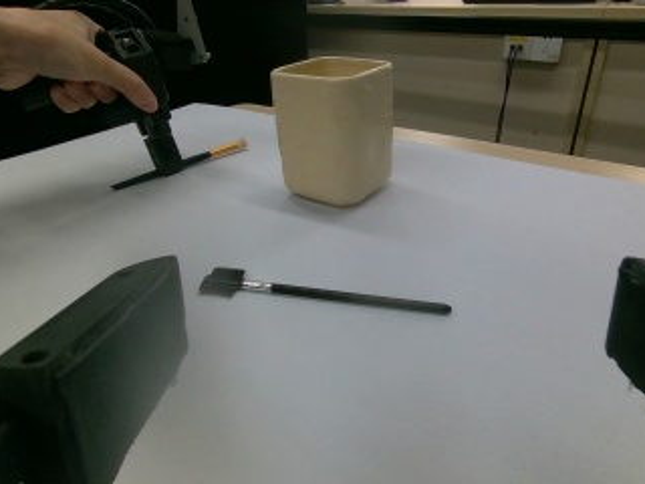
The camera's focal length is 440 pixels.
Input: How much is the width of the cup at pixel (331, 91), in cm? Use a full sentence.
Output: The estimated width of the cup at pixel (331, 91) is 9.9 cm.
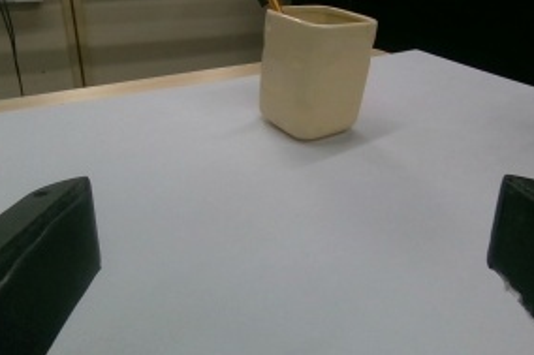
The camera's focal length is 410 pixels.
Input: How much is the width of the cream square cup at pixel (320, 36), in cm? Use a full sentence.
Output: The estimated width of the cream square cup at pixel (320, 36) is 9.7 cm.
